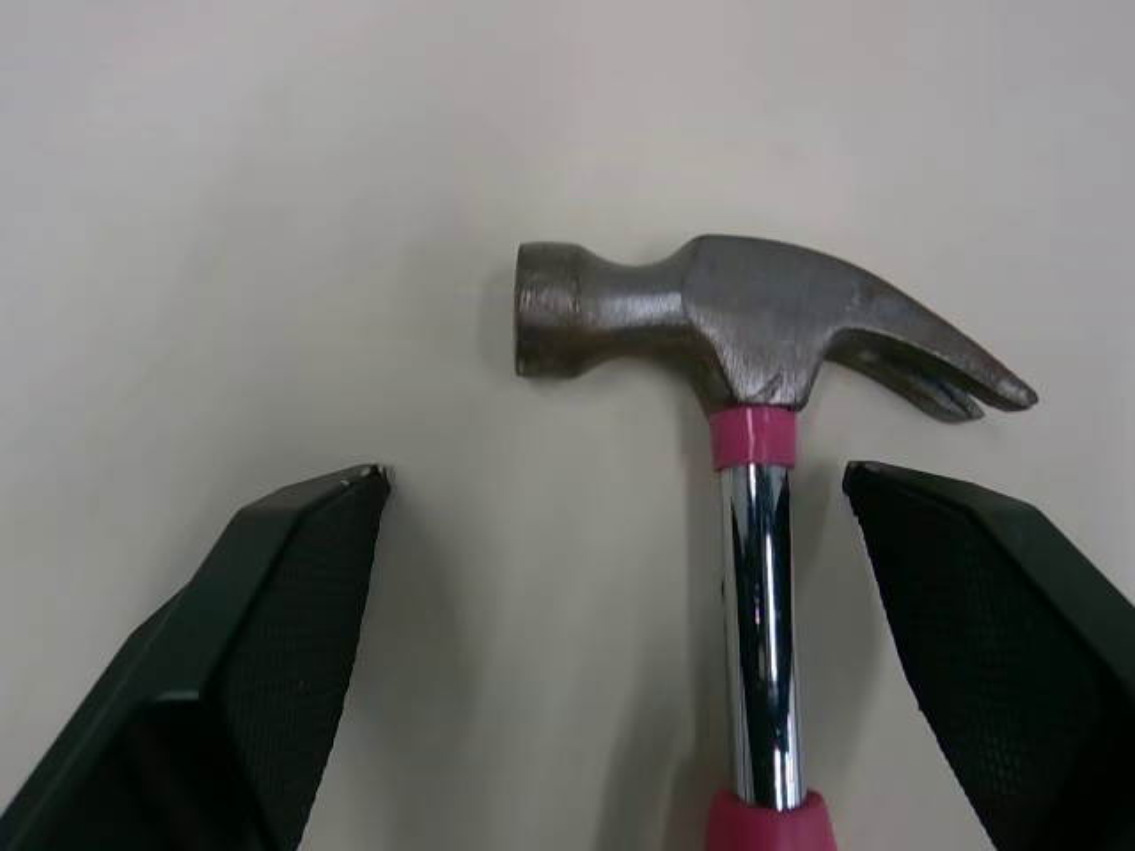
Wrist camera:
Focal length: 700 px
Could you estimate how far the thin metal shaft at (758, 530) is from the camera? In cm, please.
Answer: 9.8cm
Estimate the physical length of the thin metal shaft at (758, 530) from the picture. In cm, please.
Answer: 4.5cm
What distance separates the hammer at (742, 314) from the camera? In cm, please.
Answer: 10.1cm
